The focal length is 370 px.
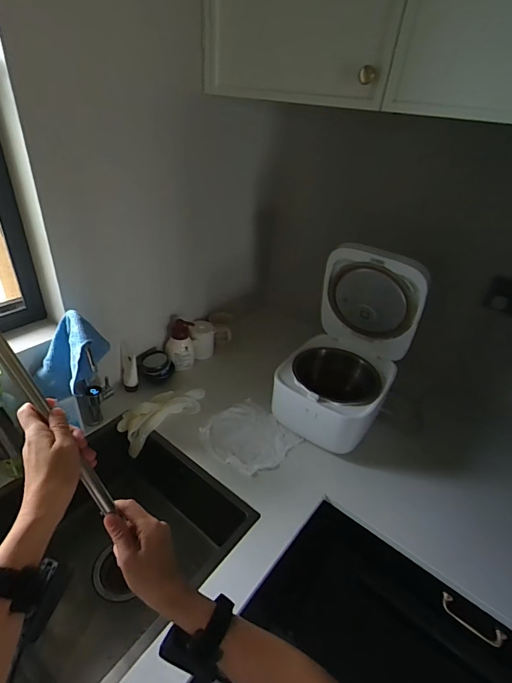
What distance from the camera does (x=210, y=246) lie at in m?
1.39

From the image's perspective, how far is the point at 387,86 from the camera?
2.146 ft

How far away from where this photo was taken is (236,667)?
1.279ft

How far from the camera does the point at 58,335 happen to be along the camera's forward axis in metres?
0.76

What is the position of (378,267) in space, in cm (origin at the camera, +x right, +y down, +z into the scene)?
(29.4, -17.9, 89.6)

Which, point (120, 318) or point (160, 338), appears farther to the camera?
point (160, 338)

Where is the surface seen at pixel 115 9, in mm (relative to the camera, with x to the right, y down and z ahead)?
(-264, -620, 689)

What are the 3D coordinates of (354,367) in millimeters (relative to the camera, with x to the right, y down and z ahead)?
(264, 72, 992)

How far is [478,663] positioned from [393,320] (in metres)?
0.76

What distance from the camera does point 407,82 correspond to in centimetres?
63.3

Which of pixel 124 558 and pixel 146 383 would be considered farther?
pixel 146 383

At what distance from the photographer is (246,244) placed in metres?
1.35

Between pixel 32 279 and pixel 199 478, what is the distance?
0.61 metres

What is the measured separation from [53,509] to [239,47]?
0.92m

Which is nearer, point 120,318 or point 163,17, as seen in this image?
point 163,17

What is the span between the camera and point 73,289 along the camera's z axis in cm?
82.8

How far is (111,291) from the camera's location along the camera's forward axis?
0.93 m

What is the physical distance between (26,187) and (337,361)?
0.81m

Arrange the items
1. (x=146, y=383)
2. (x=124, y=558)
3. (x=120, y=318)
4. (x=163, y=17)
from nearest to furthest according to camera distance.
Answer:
(x=124, y=558)
(x=163, y=17)
(x=120, y=318)
(x=146, y=383)

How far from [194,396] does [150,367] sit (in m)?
0.15

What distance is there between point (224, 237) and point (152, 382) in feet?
2.01

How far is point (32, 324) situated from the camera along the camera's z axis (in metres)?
0.88

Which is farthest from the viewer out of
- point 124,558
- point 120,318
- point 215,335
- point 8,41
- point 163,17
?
point 215,335
